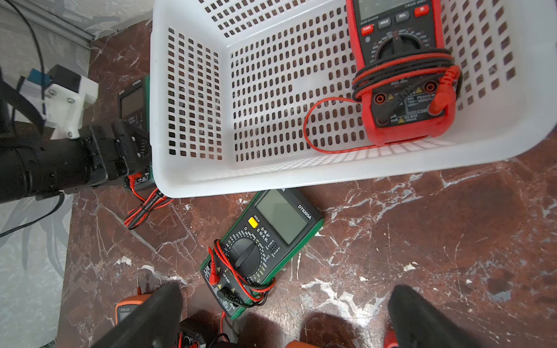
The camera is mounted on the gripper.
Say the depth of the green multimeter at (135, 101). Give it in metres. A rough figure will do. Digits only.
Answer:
0.44
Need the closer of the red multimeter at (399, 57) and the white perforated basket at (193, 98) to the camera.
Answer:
red multimeter
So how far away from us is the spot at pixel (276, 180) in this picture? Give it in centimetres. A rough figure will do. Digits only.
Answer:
20
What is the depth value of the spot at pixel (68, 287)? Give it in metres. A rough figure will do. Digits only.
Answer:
0.52
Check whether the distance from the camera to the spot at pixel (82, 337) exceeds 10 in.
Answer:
yes
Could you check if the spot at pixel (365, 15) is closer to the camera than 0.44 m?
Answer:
yes
